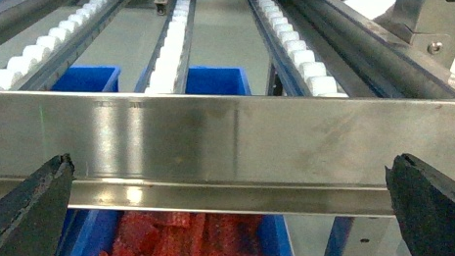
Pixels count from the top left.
Moving straight along its axis, the tool tip reaches the level of the steel rail @ (x=167, y=132) after 14 cm.
To bring the tool in line with the steel rail @ (x=167, y=132), nudge it left.
